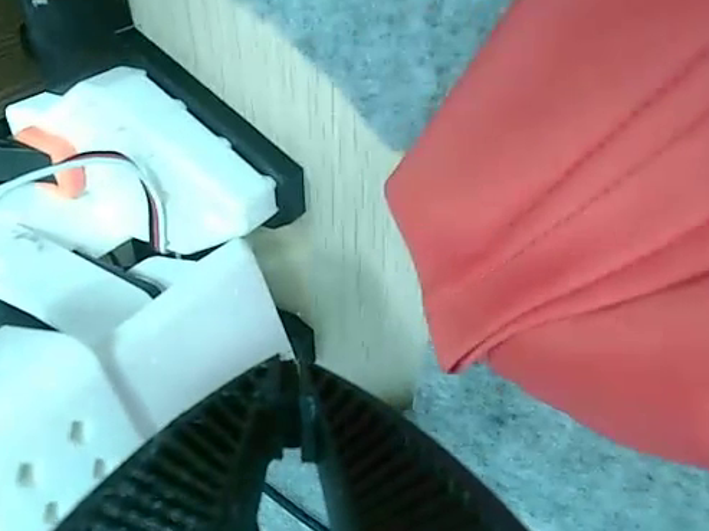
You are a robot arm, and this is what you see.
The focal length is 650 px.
<question>Checking: how far is the spot at pixel <122, 45> from my camera right now?</question>
<answer>160 mm</answer>
<question>Can you tell how far the spot at pixel <266, 266> is from the camera?</question>
<answer>183 mm</answer>
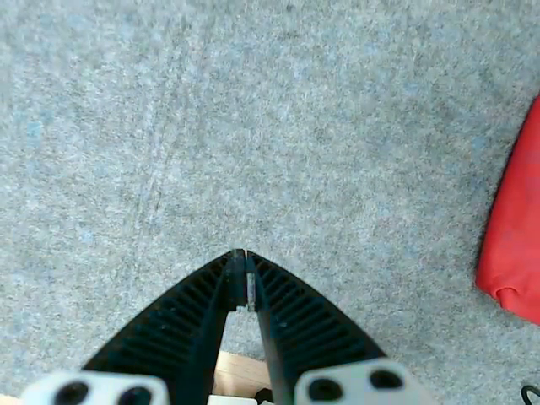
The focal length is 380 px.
<question>Checking: how far is the spot at pixel <298, 80> from my camera right now?</question>
<answer>223 mm</answer>
<question>Can you tell how far the spot at pixel <161, 222> is from the camera?</question>
<answer>248 mm</answer>
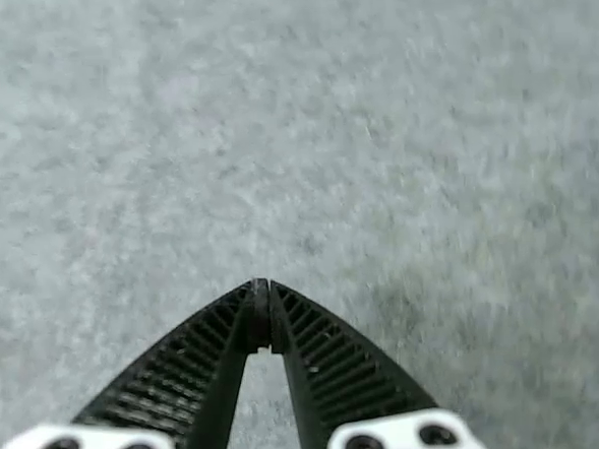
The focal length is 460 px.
<question>Checking: how far is the spot at pixel <327, 191> from my camera right now?</question>
<answer>216 mm</answer>
<question>Can you tell how far the spot at pixel <264, 385> is from the camera?</question>
<answer>180 mm</answer>
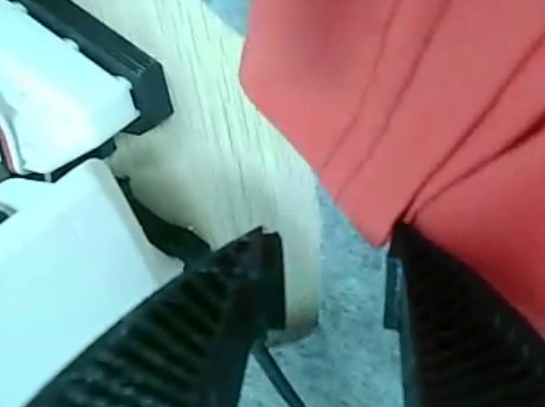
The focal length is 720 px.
<question>Checking: how far is the spot at pixel <71, 237> from my camera right now?</question>
<answer>138 mm</answer>
<question>Can you tell how far the spot at pixel <471, 248> is from the camera?</question>
<answer>127 mm</answer>
